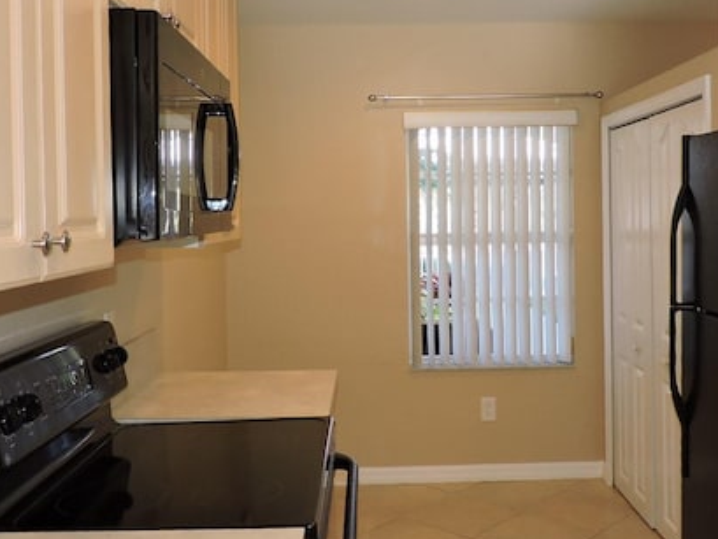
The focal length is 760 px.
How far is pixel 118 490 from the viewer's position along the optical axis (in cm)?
138

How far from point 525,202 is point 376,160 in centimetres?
79

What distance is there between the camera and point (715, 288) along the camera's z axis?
211 cm

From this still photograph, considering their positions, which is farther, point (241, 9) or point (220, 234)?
point (241, 9)

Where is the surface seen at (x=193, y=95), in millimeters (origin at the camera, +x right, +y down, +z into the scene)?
(-330, -349, 1520)

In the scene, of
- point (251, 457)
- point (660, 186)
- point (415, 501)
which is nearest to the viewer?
point (251, 457)

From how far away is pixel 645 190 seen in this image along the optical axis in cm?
318

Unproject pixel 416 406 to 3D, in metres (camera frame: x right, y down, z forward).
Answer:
(0.30, 0.70, 3.96)

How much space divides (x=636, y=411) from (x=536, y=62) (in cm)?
176

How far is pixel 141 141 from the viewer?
4.16 feet

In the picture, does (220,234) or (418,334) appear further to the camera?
(418,334)

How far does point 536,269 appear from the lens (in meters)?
3.85

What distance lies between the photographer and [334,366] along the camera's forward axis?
3.95 meters

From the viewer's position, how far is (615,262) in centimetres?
363

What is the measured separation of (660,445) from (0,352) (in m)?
2.62

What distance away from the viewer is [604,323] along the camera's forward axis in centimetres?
377

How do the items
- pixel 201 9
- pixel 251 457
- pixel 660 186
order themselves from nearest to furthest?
pixel 251 457
pixel 201 9
pixel 660 186

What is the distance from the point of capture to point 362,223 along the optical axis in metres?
3.87

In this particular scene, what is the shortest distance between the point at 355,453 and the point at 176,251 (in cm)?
165

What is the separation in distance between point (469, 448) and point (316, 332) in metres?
0.99

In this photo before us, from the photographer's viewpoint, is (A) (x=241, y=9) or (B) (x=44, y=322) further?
(A) (x=241, y=9)

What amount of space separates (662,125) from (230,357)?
2323 mm

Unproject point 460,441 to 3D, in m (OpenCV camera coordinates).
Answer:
(0.53, 0.88, 3.98)
